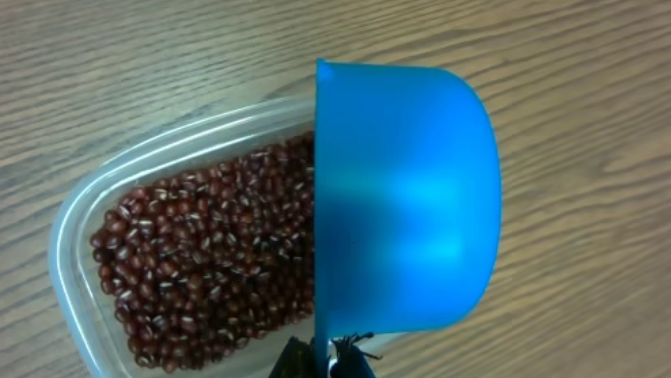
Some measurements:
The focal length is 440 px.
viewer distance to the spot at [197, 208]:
20.7 cm.
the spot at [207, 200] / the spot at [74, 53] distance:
11.3 cm.
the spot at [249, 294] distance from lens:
21.5 cm.
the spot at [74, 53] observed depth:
23.4 cm.
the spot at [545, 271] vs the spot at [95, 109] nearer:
The spot at [95, 109].
